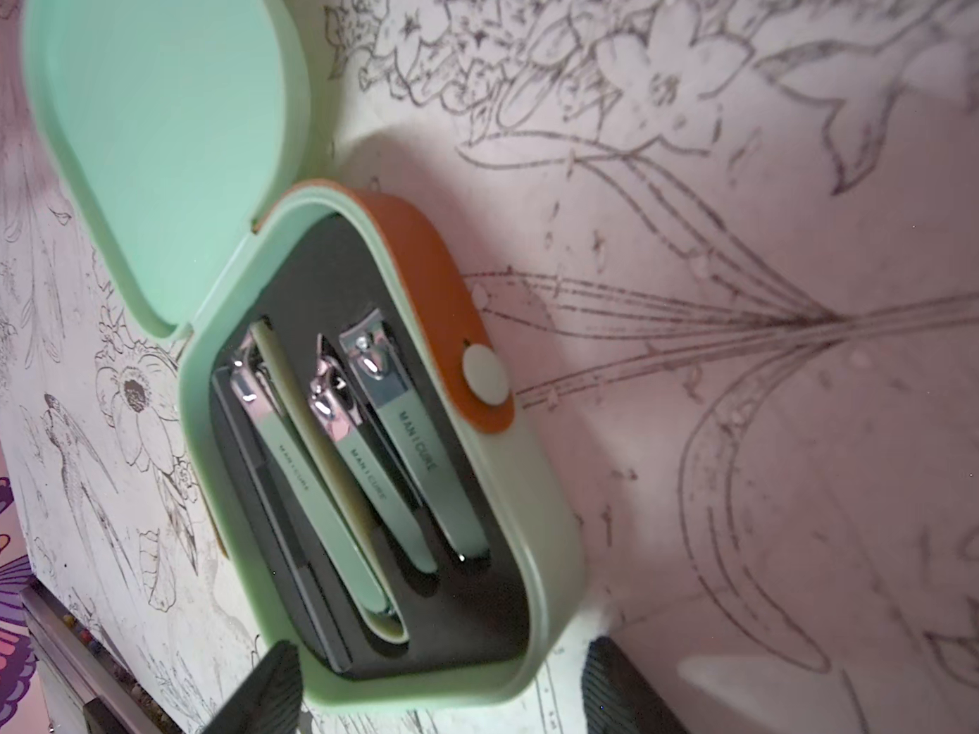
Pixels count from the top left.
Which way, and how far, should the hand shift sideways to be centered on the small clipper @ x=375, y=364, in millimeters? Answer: Left 15 millimeters
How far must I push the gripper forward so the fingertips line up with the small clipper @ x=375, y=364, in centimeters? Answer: Approx. 3.3 centimeters
